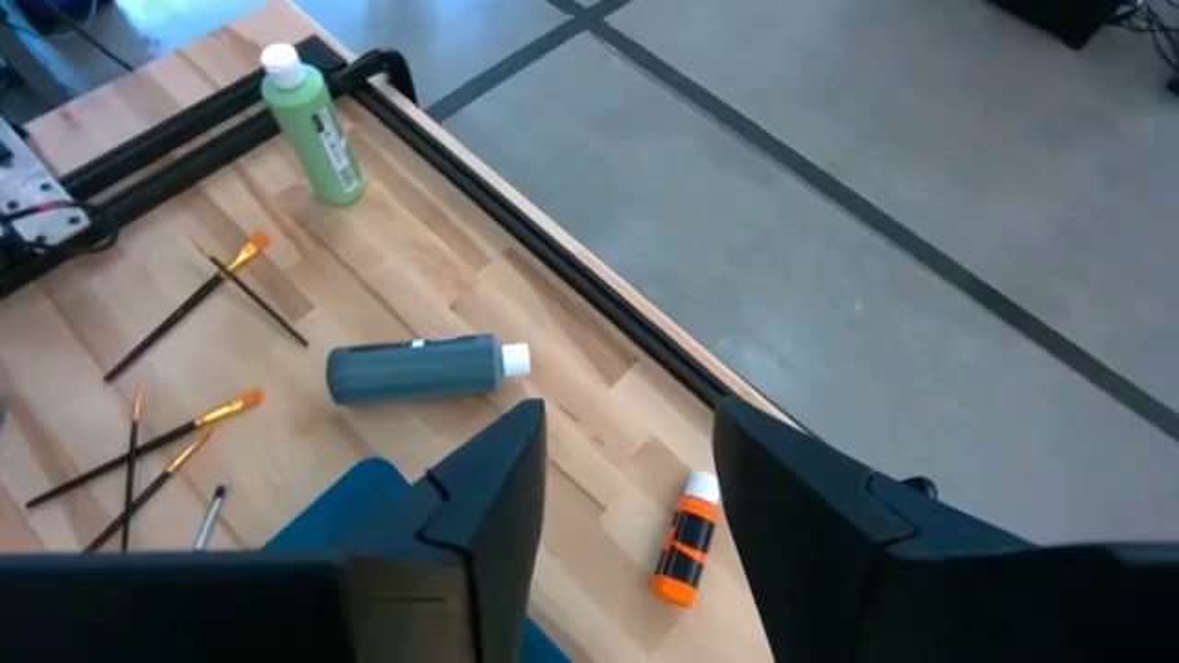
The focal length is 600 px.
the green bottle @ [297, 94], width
I'd estimate 1.9 in.
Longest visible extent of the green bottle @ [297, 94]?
I'd guess 6.4 in.
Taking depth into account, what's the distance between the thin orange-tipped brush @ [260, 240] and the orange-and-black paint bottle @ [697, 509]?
About 18.9 in.
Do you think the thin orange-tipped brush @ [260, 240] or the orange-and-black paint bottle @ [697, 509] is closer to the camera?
The orange-and-black paint bottle is closer to the camera.
